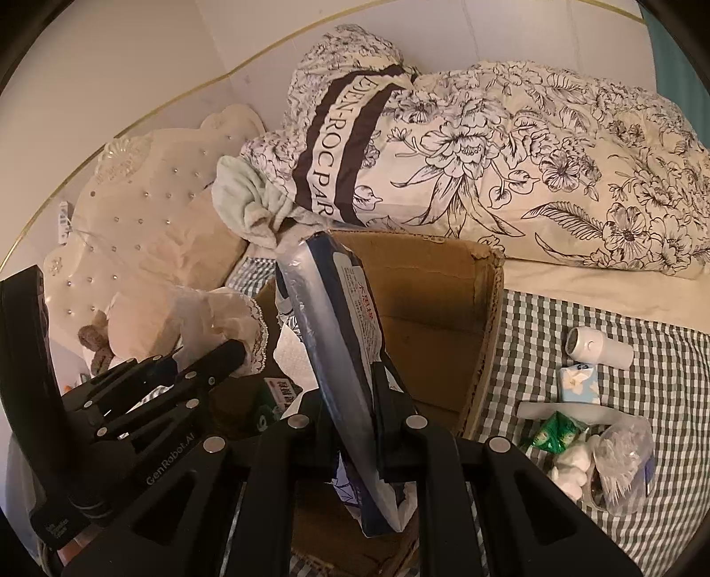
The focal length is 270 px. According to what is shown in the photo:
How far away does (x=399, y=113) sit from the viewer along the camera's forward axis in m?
0.370

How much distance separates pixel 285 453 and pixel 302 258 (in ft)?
0.186

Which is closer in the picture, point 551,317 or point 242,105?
point 551,317

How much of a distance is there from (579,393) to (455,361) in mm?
162

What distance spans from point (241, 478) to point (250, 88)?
1744mm

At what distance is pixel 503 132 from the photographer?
0.312 metres

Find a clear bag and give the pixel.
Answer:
(621, 462)

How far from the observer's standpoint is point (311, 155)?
42.9 cm

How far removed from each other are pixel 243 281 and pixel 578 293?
628 millimetres

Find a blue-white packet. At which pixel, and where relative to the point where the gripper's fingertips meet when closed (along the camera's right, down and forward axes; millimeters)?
(337, 333), offset (-6, -26, -49)

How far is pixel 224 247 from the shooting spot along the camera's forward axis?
1.960ft

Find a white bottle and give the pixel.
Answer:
[598, 349]

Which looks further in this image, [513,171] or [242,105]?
[242,105]

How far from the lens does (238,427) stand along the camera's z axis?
25.1 centimetres

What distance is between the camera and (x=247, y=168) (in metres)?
0.597

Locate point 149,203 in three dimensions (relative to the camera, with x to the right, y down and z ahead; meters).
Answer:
(-0.933, -0.431, 0.930)

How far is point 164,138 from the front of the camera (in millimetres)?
918

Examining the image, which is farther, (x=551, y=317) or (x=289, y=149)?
(x=289, y=149)

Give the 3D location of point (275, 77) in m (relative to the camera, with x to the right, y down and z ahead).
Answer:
(-0.410, -1.147, 1.032)

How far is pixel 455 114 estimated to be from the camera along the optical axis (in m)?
0.351
